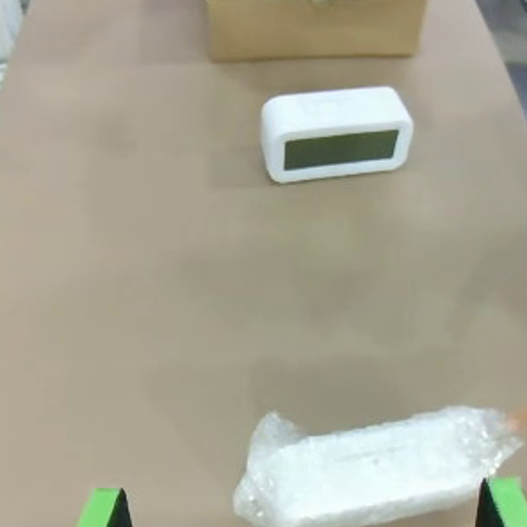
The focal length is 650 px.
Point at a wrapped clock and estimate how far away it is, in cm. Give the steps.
Location: (374, 472)
Edges: (241, 479), (497, 469)
Apparent size = √((497 - 241)² + (479 - 469)²) = 256 px
True size ≈ 17.0 cm
Depth = focal length × true size / apparent size = 650 × 17.0 / 256 = 43.2 cm
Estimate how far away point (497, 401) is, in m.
0.516
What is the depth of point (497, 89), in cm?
70.3
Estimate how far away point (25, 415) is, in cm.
48.8
